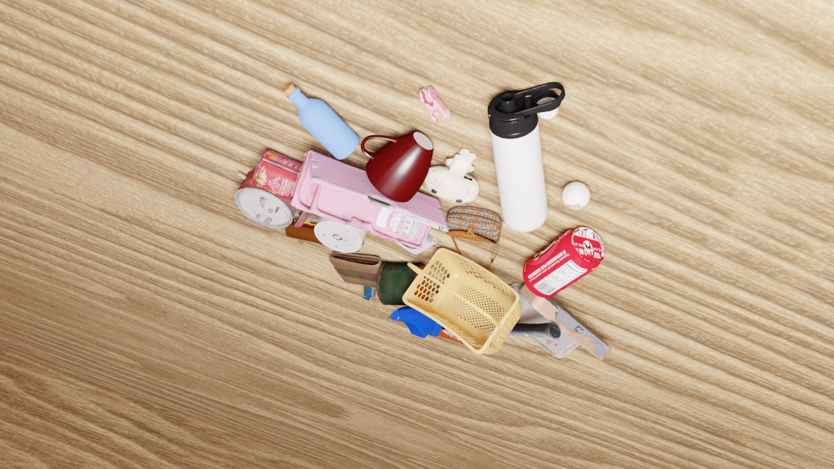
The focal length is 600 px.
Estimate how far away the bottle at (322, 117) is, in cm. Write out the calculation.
Edges: (287, 86), (353, 152)
Actual span across the line of sight ≈ 13.8 cm
Apparent span = √((353 − 287)² + (152 − 86)²) = 93 px
Distance from the camera = focal length × actual span ÷ apparent span = 600 × 13.8 ÷ 93 = 89.0 cm
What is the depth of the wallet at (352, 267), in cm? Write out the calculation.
Edges: (328, 256), (382, 266)
Actual span across the line of sight ≈ 10.9 cm
Apparent span = √((382 − 328)² + (266 − 256)²) = 55 px
Distance from the camera = focal length × actual span ÷ apparent span = 600 × 10.9 ÷ 55 = 118.9 cm
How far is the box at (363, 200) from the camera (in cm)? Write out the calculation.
Edges: (300, 172), (448, 229)
Actual span across the line of sight ≈ 24.2 cm
Apparent span = √((448 − 300)² + (229 − 172)²) = 159 px
Distance from the camera = focal length × actual span ÷ apparent span = 600 × 24.2 ÷ 159 = 91.3 cm
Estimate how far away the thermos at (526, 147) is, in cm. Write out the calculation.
Edges: (539, 84), (517, 231)
Actual span across the line of sight ≈ 20.6 cm
Apparent span = √((539 − 517)² + (231 − 84)²) = 149 px
Distance from the camera = focal length × actual span ÷ apparent span = 600 × 20.6 ÷ 149 = 83.0 cm
